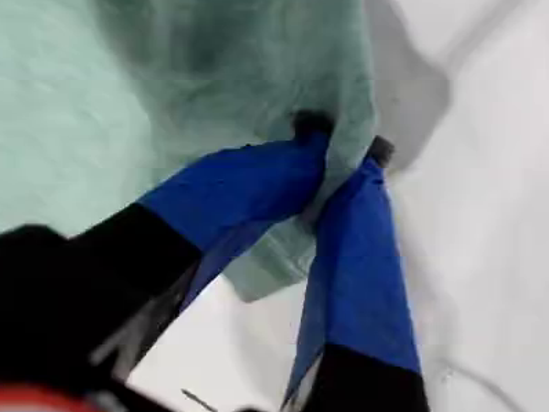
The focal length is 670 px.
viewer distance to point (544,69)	6.0 in
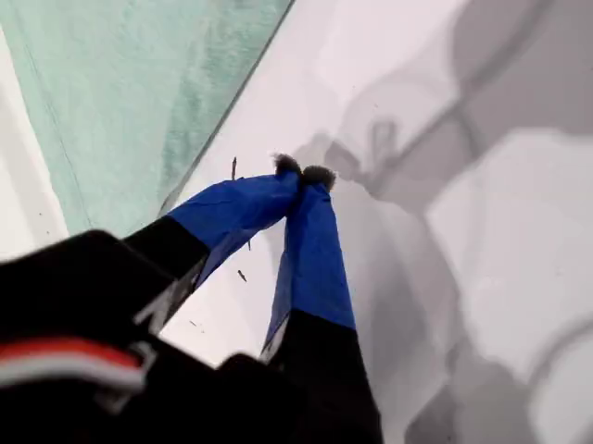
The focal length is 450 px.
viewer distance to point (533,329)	6.4 in
